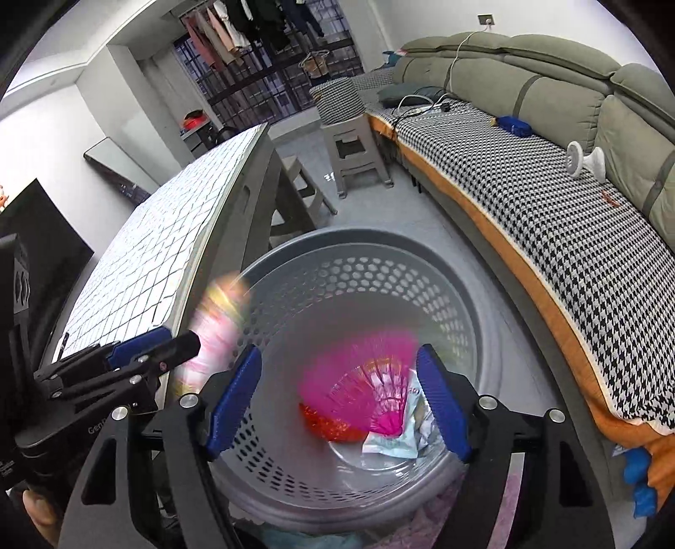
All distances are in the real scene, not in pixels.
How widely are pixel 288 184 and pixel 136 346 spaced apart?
96.1cm

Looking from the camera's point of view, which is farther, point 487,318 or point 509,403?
point 509,403

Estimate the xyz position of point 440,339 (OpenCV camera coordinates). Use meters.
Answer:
(0.102, 0.051, 0.244)

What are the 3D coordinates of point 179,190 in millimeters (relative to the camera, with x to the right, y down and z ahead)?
(-482, -296, 637)

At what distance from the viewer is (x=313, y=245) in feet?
0.885

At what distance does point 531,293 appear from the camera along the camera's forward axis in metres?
0.504

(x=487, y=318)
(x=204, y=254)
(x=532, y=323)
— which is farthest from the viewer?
(x=532, y=323)

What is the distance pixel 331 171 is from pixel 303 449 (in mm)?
2014

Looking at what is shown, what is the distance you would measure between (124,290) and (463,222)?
1045 millimetres

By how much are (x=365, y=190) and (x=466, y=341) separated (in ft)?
5.221

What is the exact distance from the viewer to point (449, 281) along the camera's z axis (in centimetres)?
19.4

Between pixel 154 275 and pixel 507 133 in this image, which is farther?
pixel 507 133

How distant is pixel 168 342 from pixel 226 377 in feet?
0.259

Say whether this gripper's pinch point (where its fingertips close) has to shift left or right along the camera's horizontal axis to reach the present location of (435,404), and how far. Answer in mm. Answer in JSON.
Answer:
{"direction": "right", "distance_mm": 37}

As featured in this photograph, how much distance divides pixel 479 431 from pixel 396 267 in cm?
20.0

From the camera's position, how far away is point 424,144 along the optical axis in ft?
2.884

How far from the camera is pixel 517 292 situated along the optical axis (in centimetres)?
63.4

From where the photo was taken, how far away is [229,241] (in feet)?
1.244

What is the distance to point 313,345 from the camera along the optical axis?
349 mm

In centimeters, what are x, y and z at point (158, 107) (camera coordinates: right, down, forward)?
(-183.5, -184.4, 166.3)

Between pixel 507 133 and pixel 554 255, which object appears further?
pixel 507 133

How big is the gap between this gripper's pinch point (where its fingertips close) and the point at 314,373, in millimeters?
241

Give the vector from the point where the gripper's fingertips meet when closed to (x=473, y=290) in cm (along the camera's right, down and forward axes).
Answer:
(9.2, -3.5, 3.3)

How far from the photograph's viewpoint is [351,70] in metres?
2.664

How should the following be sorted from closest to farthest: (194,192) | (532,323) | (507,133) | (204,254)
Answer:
(204,254) → (194,192) → (532,323) → (507,133)

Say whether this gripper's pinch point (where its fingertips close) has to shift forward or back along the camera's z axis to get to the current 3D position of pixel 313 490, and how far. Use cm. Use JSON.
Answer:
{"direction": "forward", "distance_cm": 4.4}

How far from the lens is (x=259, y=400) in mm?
279
